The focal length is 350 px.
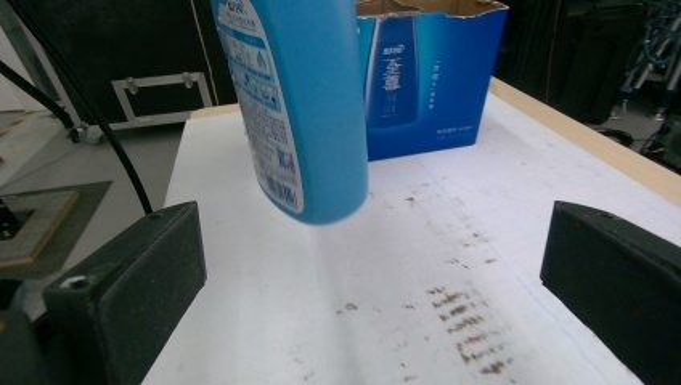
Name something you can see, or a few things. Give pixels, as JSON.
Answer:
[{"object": "bottle", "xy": [297, 103]}]

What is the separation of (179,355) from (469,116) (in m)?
0.39

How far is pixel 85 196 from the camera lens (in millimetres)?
1509

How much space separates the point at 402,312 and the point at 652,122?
235.0 cm

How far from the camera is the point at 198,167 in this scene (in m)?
0.44

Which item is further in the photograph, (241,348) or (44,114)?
(44,114)

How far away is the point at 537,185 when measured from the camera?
14.83 inches

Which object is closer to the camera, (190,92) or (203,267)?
(203,267)

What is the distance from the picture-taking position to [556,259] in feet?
0.29

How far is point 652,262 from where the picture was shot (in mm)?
64

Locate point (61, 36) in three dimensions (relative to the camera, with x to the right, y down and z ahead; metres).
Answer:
(-1.242, -0.698, 1.548)

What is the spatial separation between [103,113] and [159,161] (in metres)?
0.40

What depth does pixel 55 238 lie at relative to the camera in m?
1.30

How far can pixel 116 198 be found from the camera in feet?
4.88

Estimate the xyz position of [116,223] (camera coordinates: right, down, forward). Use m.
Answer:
(-0.873, 0.124, 1.355)

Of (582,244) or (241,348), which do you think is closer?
(582,244)

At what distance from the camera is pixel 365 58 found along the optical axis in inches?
13.89

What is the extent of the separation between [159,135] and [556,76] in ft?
6.79
